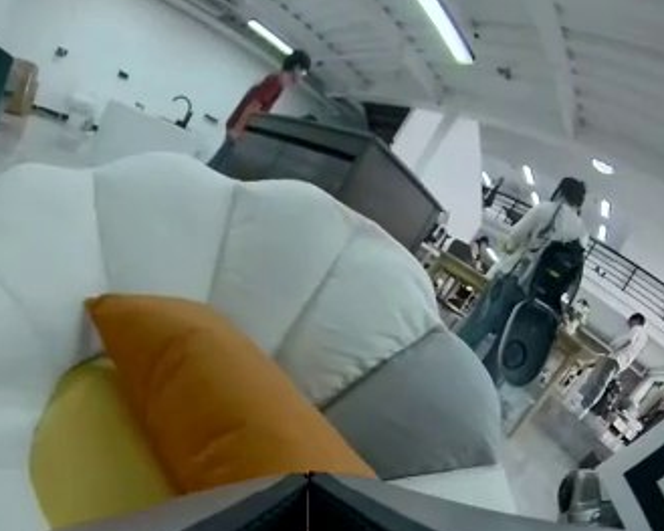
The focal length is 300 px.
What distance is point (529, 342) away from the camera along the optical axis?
1.489 meters

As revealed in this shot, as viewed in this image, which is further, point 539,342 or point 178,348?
point 539,342

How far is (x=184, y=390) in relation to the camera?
0.757 feet

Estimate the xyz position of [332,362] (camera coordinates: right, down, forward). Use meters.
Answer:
(0.001, 0.160, 0.489)

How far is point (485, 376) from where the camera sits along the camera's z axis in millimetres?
483

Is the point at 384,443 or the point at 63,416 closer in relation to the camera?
the point at 63,416

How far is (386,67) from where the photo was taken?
4.328 m

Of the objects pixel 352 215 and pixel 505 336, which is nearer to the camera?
pixel 352 215

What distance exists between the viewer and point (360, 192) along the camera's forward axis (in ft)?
2.740

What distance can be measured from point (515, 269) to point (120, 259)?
180.9cm

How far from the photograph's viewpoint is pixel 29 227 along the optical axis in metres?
0.268

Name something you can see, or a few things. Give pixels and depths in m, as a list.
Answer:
- cushion [210, 396]: 0.224 m

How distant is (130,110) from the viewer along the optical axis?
187.6 cm

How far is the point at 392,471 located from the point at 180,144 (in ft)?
8.449

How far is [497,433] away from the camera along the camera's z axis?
41.6cm

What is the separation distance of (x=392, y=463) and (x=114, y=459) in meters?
0.369

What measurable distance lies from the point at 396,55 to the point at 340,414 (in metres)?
4.435

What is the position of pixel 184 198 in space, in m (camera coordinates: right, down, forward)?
(-0.240, -0.116, 0.475)
